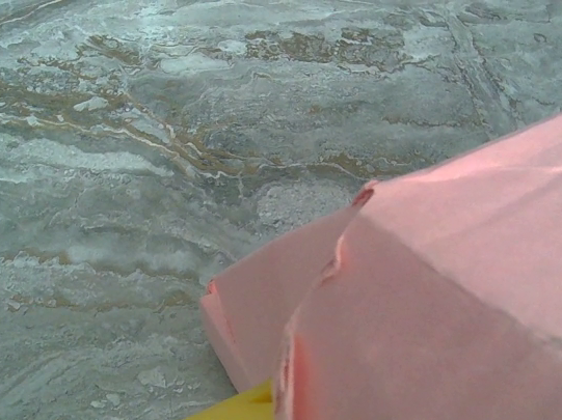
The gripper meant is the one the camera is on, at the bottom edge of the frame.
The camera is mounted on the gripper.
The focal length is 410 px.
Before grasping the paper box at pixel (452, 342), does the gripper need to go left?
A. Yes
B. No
B.

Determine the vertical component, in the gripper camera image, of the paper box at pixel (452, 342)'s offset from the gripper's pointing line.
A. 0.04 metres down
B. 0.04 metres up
B.

